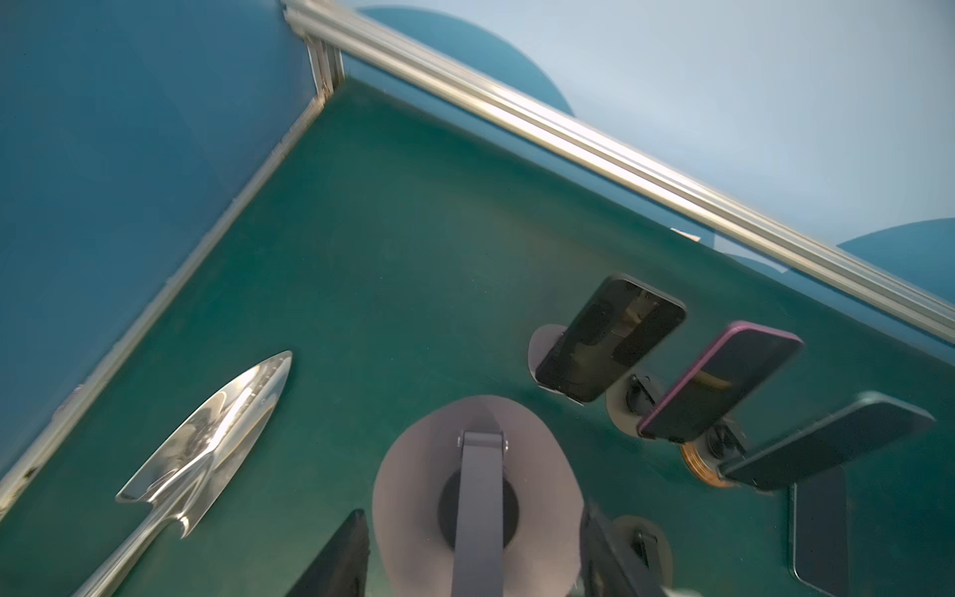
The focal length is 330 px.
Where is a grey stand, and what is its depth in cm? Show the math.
Position in the image: (479, 542)
Endpoints: (457, 513), (503, 514)
Span in pixels = √((503 - 457)² + (514 - 513)²) = 46 px
Actual span ≈ 1.3 cm
Depth = focal length × actual span / span in pixels = 330 × 1.3 / 46 = 9.3 cm
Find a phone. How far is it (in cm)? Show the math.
Position in the image: (751, 349)
Endpoints: (653, 438), (773, 329)
Span in pixels = √((773 - 653)² + (438 - 329)²) = 162 px
Actual span ≈ 14.6 cm
Depth = focal length × actual span / span in pixels = 330 × 14.6 / 162 = 29.7 cm
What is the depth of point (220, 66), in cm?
35.7
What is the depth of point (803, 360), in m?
0.49
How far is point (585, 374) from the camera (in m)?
0.33
